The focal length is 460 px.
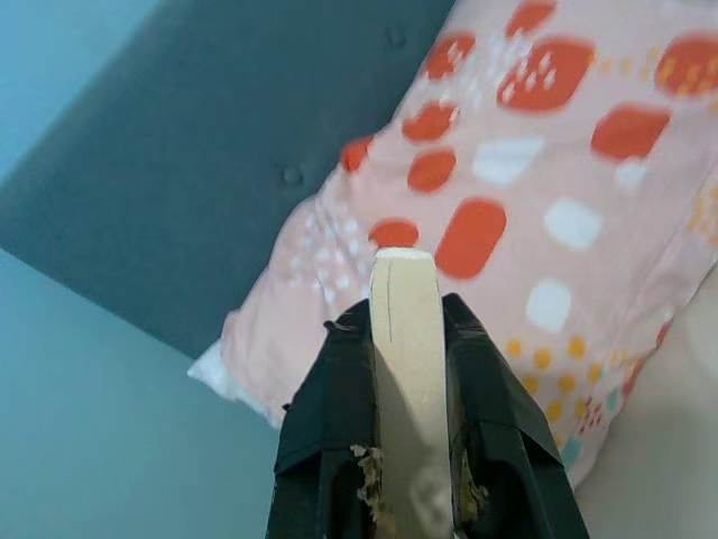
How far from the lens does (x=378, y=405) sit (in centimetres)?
7.8

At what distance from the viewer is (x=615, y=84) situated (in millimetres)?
422

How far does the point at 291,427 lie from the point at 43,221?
0.477 meters

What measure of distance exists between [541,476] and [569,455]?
359 millimetres

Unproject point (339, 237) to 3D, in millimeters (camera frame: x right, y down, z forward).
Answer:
(-19, -22, 445)

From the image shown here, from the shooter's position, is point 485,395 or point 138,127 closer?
point 485,395

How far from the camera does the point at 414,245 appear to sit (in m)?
0.419

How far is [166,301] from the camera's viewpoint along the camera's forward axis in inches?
19.47

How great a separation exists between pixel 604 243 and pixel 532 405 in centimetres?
36.2

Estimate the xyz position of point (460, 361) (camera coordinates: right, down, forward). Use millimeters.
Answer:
(17, 17, 77)

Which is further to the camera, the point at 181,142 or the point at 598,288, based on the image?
the point at 181,142

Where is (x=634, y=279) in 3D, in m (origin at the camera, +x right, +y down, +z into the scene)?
(0.232, 0.016, 0.379)

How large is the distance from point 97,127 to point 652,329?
21.74 inches

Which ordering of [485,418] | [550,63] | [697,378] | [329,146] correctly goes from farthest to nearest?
1. [329,146]
2. [550,63]
3. [697,378]
4. [485,418]

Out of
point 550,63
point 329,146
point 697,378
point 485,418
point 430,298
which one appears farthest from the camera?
point 329,146

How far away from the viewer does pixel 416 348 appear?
0.270ft

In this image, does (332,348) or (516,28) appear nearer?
(332,348)

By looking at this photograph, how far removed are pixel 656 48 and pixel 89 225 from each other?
57.8 centimetres

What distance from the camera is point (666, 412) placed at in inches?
14.53

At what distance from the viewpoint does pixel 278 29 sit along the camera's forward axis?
520 millimetres

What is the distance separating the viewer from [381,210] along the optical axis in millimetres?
445

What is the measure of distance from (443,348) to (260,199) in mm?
475

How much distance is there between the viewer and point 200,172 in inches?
19.58
